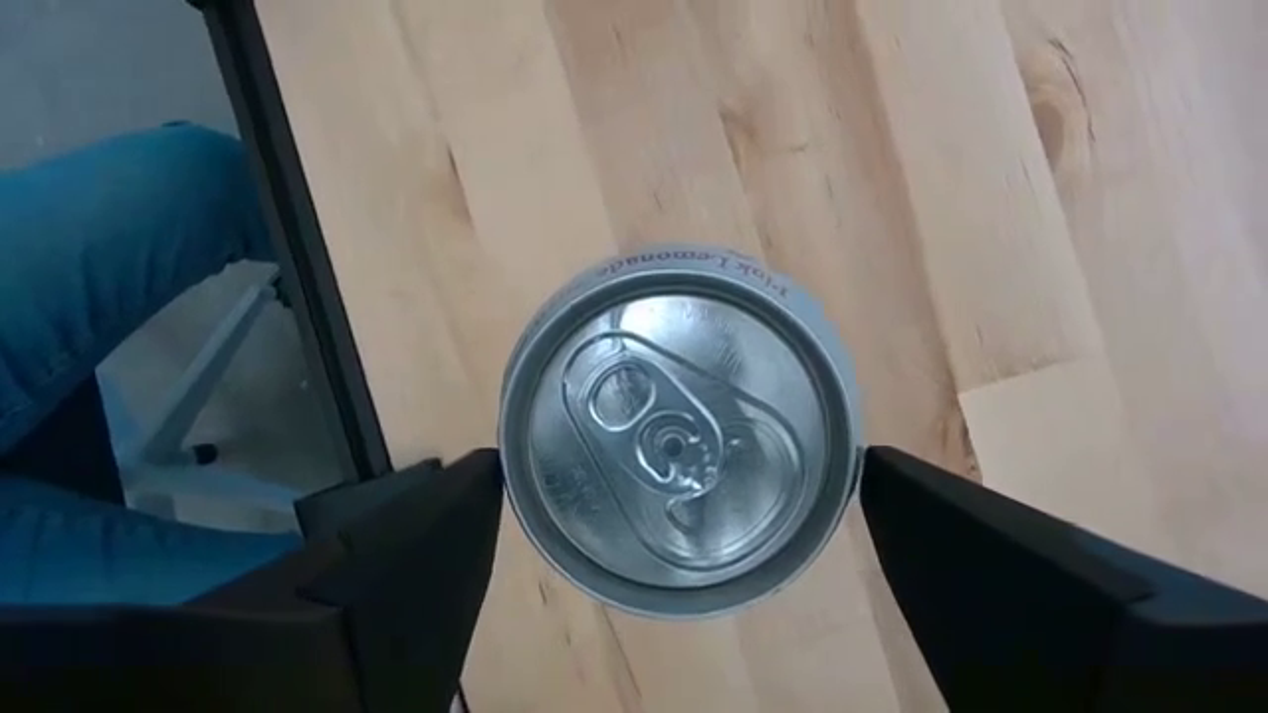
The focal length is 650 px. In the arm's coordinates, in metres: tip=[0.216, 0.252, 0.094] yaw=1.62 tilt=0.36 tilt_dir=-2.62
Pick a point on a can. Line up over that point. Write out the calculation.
Can: pixel (680, 440)
Spot straight below the gripper: (690, 471)
Offset right in the picture ≈ -0.001 m
Offset up in the picture ≈ 0.007 m
Picture right, in the arm's axes = (cos(yaw), sin(yaw)) = (cos(1.62), sin(1.62)) = (-0.049, 0.999)
Picture up, in the arm's axes = (-sin(yaw), cos(yaw)) = (-0.999, -0.049)
Move = offset right × picture right + offset up × picture up = -0.001 × (-0.049, 0.999) + 0.007 × (-0.999, -0.049) = (-0.007, -0.001) m
New position = tip + move = (0.216, 0.252) + (-0.007, -0.001) = (0.209, 0.251) m
Distance to move = √((-0.007)² + (-0.001)²) = 0.007 m
Lined up to begin with (within 0.02 m)? 0.007 < 0.02, so yes
